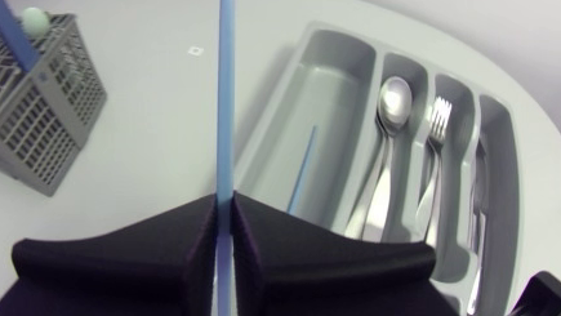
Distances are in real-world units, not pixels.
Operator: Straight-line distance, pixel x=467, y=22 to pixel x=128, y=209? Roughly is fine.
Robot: About 61 centimetres.
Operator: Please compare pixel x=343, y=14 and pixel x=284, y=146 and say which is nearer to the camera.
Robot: Pixel x=284, y=146.
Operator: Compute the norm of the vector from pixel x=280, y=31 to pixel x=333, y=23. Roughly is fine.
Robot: About 9 centimetres.
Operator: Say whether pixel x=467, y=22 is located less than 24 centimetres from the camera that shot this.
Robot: No.
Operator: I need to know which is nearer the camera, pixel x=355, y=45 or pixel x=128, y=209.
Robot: Pixel x=128, y=209.
